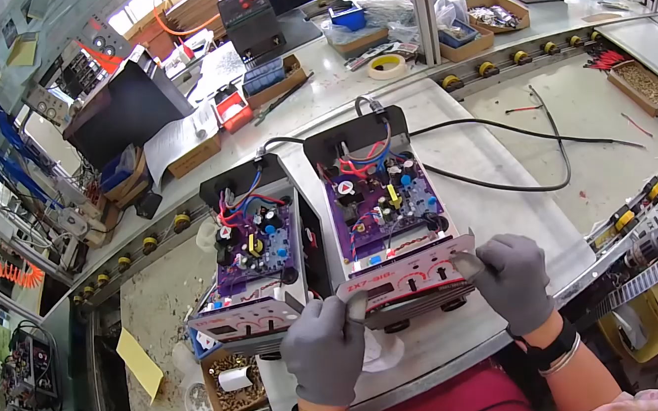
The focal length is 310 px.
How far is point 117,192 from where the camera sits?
2.759 feet

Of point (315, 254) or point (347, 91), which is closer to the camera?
point (315, 254)

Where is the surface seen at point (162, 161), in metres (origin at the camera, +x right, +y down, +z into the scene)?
(-0.513, -0.133, 0.826)

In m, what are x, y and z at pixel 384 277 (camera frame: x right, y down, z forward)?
(0.054, 0.071, 0.293)

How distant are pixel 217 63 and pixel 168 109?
1.924 feet

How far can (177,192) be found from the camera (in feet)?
2.70

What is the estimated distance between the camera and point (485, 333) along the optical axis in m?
0.38

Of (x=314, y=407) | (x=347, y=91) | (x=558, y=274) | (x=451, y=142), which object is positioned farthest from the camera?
(x=347, y=91)

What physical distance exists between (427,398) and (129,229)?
950 mm

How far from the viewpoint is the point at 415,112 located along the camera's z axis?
0.68 meters

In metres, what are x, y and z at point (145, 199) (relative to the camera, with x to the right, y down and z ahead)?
(-0.559, -0.022, 0.803)

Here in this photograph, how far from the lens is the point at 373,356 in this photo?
13.55 inches

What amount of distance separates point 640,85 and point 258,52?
4.760 feet

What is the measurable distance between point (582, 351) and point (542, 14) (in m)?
1.19

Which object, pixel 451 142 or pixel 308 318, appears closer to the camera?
pixel 308 318

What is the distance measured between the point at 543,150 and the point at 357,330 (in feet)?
1.99

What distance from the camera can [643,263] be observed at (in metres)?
0.27

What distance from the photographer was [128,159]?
2.790 ft

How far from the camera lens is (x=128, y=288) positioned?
79.9 centimetres

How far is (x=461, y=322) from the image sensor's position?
0.40 meters

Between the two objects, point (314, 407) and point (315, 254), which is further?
point (315, 254)

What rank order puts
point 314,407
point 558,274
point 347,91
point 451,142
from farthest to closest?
point 347,91 > point 451,142 > point 558,274 > point 314,407

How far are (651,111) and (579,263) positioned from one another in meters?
0.68
